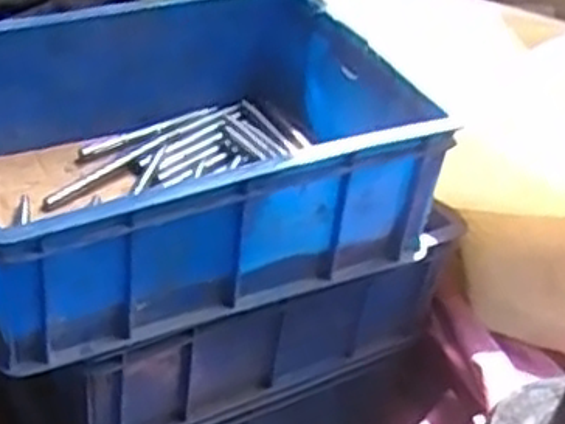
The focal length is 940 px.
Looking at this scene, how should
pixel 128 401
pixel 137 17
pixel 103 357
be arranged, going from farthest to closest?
pixel 137 17 > pixel 128 401 > pixel 103 357

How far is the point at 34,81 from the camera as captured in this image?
84.9cm

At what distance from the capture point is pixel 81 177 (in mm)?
884

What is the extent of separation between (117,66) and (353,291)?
0.305 meters

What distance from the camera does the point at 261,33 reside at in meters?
0.952

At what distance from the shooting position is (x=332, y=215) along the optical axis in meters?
0.778

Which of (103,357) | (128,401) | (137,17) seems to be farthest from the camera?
(137,17)

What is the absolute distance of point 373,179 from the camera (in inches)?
30.62

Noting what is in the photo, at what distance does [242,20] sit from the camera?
0.940m

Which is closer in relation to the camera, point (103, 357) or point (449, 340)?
point (103, 357)

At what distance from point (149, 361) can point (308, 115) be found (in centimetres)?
30.2

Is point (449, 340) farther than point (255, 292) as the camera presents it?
Yes

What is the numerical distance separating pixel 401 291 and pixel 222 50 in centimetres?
29.1

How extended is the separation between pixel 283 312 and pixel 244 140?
0.681 ft

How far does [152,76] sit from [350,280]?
0.282 m

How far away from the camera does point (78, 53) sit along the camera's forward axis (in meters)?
0.857

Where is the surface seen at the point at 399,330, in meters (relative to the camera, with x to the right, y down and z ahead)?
(0.113, 0.117, 0.943)

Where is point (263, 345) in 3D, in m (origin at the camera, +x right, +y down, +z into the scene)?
(-0.018, 0.120, 0.846)

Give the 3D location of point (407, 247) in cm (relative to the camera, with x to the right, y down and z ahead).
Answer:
(10.6, 3.2, 83.6)

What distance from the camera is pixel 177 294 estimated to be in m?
0.741

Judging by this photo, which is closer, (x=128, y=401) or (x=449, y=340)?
(x=128, y=401)

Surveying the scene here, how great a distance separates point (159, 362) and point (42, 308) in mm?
147

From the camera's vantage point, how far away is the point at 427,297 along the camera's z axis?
940mm
